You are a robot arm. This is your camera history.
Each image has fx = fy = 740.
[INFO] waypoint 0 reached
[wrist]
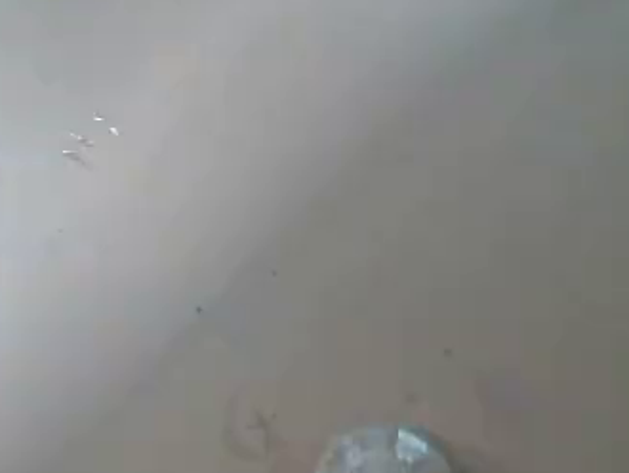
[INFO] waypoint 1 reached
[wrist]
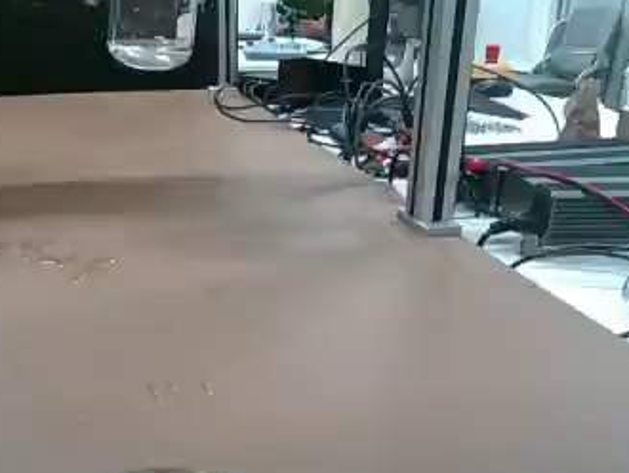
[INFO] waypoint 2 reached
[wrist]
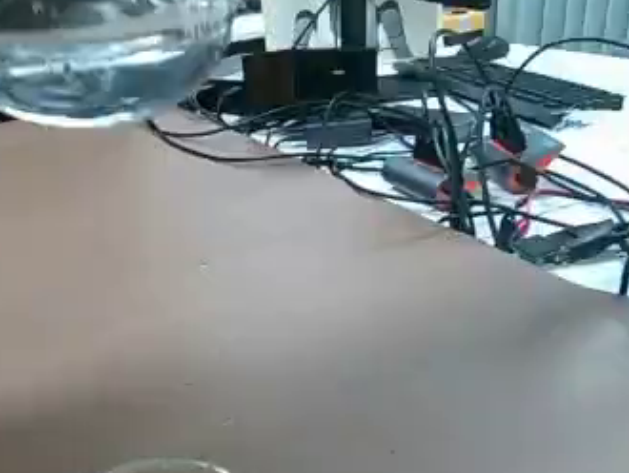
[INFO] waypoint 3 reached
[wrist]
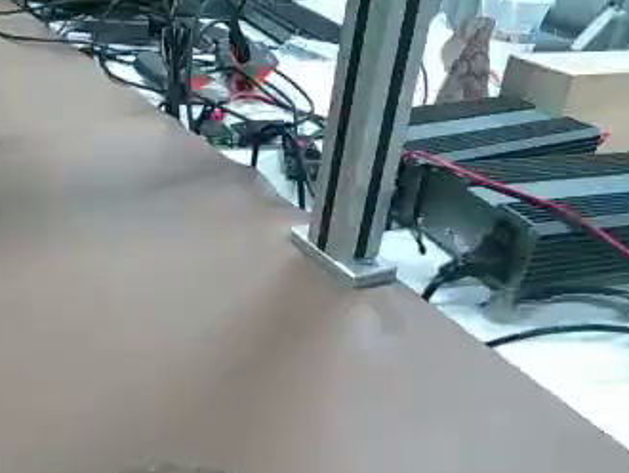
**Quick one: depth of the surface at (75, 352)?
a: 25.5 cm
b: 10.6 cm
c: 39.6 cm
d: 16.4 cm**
c

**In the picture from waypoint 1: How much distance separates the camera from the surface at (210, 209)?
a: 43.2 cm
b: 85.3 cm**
b

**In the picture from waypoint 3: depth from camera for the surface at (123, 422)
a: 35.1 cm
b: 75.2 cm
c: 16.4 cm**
a

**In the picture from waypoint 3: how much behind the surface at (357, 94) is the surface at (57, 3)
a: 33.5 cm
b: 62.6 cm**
b

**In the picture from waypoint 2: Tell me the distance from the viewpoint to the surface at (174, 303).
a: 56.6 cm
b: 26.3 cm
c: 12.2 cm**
a

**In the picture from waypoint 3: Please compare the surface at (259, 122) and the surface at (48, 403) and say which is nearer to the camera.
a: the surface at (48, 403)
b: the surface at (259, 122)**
a

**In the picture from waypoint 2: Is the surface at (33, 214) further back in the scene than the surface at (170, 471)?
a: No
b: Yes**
b

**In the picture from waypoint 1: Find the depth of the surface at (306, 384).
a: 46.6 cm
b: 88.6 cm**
a

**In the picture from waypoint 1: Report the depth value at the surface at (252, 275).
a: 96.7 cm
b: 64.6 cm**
b

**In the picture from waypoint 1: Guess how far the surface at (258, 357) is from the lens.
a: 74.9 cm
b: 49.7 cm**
b

